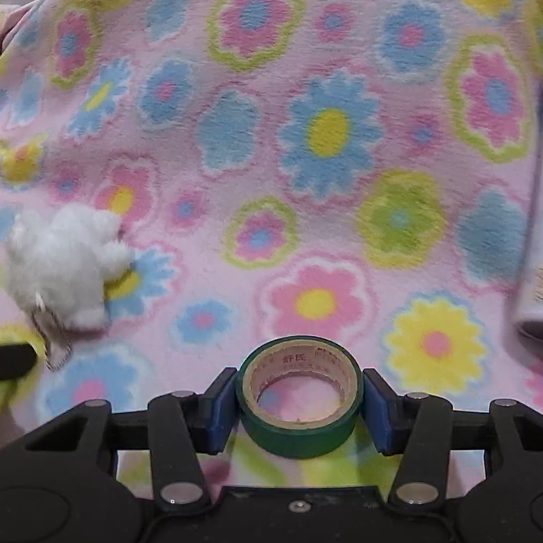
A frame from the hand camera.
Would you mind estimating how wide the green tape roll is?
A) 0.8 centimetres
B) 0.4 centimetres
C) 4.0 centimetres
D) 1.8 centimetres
C)
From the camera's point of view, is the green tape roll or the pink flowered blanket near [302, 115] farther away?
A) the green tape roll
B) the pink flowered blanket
B)
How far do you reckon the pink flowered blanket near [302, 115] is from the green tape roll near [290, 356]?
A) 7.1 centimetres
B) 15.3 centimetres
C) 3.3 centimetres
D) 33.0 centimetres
B)
